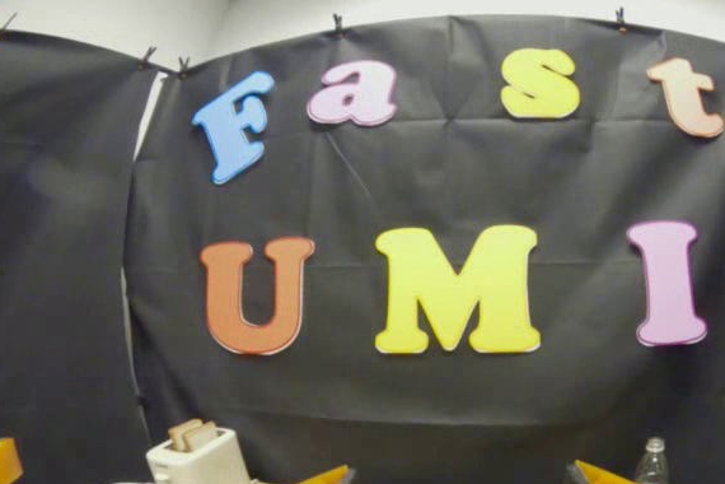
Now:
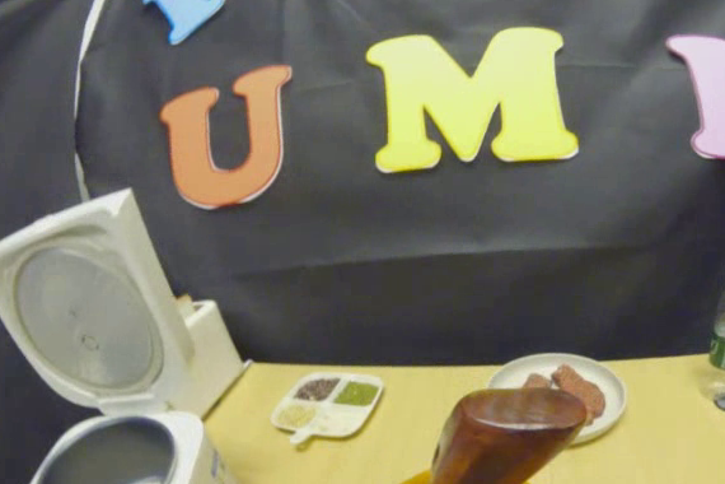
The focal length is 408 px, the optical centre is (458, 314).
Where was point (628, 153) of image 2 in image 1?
[582, 346]
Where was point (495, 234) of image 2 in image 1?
[465, 409]
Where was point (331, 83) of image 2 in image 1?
[345, 264]
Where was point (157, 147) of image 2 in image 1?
[195, 284]
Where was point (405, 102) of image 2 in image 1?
[402, 292]
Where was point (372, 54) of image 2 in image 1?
[380, 241]
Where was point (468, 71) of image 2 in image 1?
[456, 269]
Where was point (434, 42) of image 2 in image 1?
[431, 236]
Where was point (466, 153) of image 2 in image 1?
[448, 343]
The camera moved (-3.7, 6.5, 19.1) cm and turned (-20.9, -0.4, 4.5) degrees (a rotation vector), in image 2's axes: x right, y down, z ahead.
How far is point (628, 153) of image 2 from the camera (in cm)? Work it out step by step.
Same point in image 1: (582, 346)
Lens distortion: too large to triangulate
Depth ≈ 62.5 cm
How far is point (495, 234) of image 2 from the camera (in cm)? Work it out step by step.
Same point in image 1: (465, 409)
Lens distortion: too large to triangulate
Depth ≈ 70.0 cm
